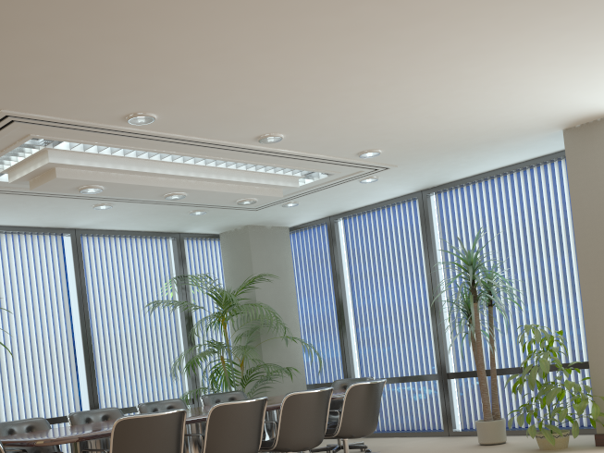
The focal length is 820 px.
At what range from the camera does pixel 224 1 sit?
4525mm

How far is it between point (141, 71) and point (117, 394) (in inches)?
227

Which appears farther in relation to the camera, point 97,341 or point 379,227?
point 379,227

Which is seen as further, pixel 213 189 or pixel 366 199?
pixel 366 199

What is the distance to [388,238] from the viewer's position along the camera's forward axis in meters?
10.8

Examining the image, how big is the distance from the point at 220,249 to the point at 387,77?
6.13m

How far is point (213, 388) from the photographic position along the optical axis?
10241mm

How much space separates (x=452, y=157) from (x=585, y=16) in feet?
11.2

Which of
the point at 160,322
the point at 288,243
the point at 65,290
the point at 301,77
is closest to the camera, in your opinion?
the point at 301,77

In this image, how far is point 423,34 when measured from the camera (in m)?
5.36

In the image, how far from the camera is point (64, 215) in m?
9.20

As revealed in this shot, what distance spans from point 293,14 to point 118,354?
254 inches

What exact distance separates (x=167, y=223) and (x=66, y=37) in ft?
19.0

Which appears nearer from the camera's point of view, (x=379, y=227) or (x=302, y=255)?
(x=379, y=227)

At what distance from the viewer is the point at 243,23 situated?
15.9 feet

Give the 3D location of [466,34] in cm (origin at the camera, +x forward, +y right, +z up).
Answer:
(546, 102, 118)

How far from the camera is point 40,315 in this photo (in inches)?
376

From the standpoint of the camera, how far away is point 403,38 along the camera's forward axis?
5.38 metres

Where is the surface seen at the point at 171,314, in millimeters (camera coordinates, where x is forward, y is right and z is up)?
(10905, -1759, -1178)

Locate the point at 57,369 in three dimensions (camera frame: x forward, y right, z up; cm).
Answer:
(956, -294, -170)

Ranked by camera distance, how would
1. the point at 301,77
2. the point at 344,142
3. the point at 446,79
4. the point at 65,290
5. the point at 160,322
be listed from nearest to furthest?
1. the point at 301,77
2. the point at 446,79
3. the point at 344,142
4. the point at 65,290
5. the point at 160,322

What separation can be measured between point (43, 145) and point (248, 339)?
14.3ft

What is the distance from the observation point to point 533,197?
9463mm
